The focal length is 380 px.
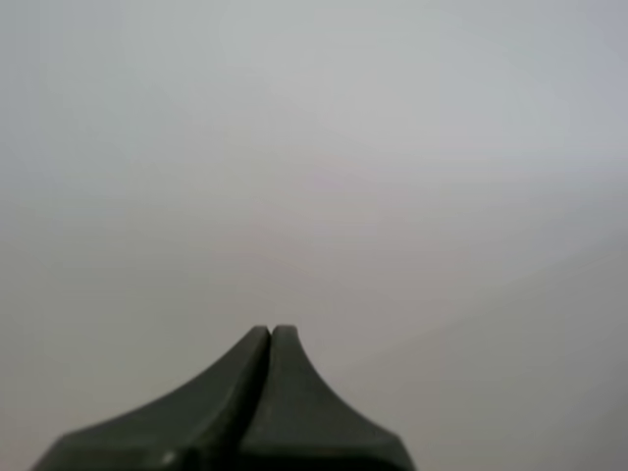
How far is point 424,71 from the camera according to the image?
1.307ft

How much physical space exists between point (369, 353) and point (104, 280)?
13.12 inches

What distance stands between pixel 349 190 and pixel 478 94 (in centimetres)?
16.8

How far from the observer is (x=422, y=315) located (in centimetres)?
43.6

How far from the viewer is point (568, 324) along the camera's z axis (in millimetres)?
424

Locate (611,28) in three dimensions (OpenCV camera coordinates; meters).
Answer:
(0.296, -0.211, 0.379)

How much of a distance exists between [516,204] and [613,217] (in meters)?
0.103

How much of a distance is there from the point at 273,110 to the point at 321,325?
0.251 meters

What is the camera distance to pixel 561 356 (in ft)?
1.410

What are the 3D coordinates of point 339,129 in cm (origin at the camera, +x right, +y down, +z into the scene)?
(2.5, -12.0, 41.4)

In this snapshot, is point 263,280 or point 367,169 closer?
point 367,169

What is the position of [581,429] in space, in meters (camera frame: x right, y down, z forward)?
(0.309, 0.222, 0.440)

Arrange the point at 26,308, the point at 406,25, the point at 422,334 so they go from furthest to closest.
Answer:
the point at 26,308, the point at 422,334, the point at 406,25

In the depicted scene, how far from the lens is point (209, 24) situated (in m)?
0.408

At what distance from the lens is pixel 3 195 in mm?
457

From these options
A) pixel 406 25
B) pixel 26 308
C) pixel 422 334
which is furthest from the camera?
pixel 26 308

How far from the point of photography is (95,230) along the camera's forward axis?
0.453m

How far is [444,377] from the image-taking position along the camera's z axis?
1.459ft

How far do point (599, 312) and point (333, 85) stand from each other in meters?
0.386

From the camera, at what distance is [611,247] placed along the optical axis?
0.408 metres

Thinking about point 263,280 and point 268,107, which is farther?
point 263,280

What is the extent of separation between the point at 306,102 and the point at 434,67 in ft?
0.456

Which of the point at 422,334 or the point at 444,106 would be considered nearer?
the point at 444,106
